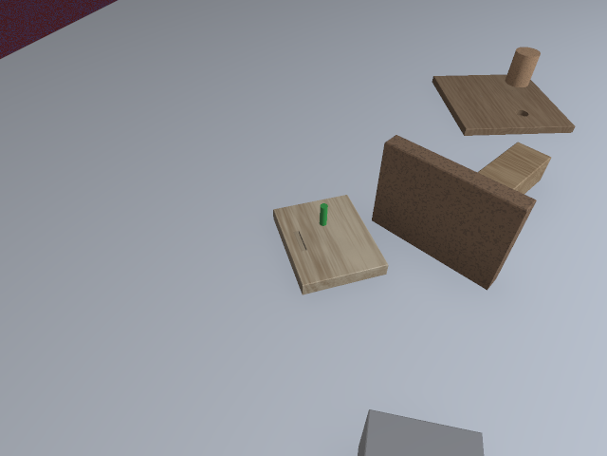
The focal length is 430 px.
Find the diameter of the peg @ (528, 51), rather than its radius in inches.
1

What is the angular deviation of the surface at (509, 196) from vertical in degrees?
88

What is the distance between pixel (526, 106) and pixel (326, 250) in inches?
13

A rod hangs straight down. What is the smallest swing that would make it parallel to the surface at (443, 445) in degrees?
90

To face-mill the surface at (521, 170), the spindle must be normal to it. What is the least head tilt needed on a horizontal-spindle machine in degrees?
90

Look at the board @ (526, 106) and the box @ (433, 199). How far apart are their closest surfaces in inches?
7

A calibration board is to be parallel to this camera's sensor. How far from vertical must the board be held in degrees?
45

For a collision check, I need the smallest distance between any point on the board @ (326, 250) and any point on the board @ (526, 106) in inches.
7

